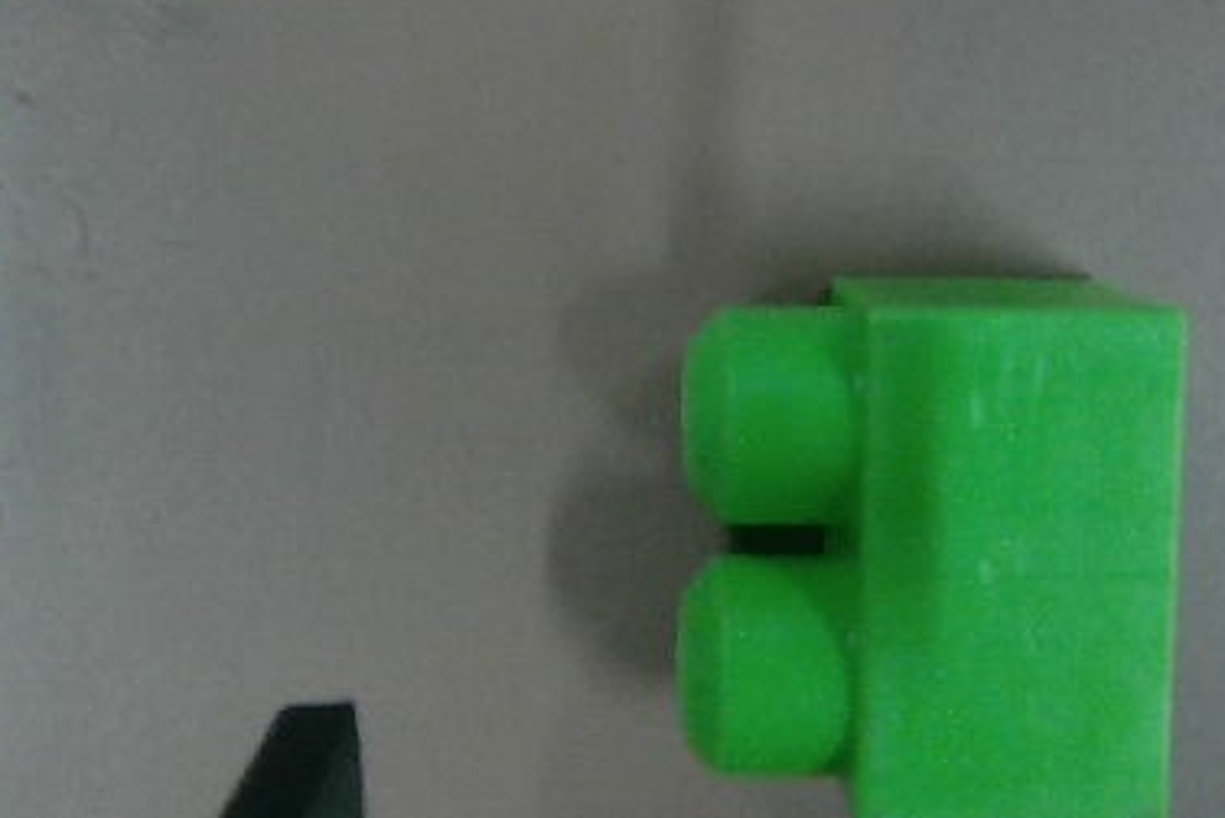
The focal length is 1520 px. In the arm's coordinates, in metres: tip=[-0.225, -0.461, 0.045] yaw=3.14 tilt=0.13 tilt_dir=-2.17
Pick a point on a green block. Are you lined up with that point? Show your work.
Green block: at (972, 435)
Going straight down, the gripper lands at: (785, 683)
Error right in the image ≈ 0.021 m
Error up in the image ≈ 0.029 m
Image right, in the arm's axes = (cos(yaw), sin(yaw)) = (cos(3.14), sin(3.14)) = (-1.000, 0.002)
Image up, in the arm's axes = (-sin(yaw), cos(yaw)) = (-0.002, -1.000)
Move = error right × image right + error up × image up = 0.021 × (-1.000, 0.002) + 0.029 × (-0.002, -1.000) = (-0.021, -0.029) m
New position = tip + move = (-0.225, -0.461) + (-0.021, -0.029) = (-0.246, -0.490) m
Length of the move = √((-0.021)² + (-0.029)²) = 0.036 m
Lined up (within 0.02 m)? 0.036 ≥ 0.02, so no
